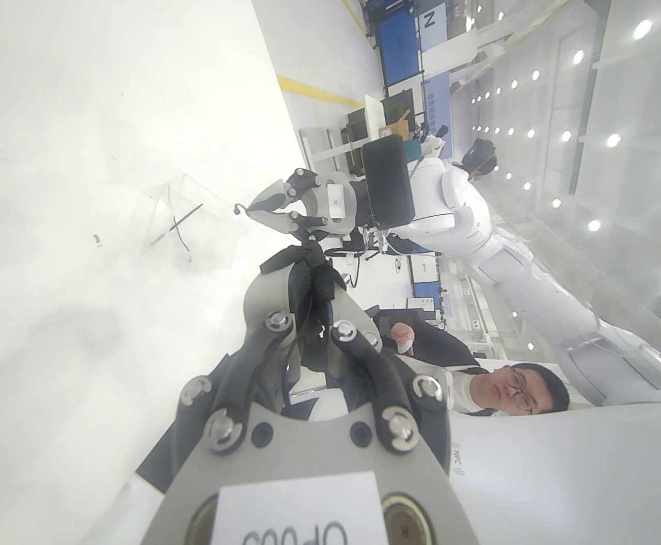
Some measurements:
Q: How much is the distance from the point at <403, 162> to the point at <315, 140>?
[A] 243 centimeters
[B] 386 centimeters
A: [A]
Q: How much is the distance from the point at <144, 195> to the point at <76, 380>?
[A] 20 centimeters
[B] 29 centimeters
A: [A]
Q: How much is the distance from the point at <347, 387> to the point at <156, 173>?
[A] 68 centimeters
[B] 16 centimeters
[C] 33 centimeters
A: [C]
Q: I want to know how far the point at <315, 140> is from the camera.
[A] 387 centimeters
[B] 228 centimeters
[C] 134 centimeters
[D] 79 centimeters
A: [B]
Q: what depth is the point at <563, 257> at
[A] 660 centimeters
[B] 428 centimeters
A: [B]
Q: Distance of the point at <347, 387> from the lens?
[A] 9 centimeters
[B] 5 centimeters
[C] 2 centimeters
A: [A]
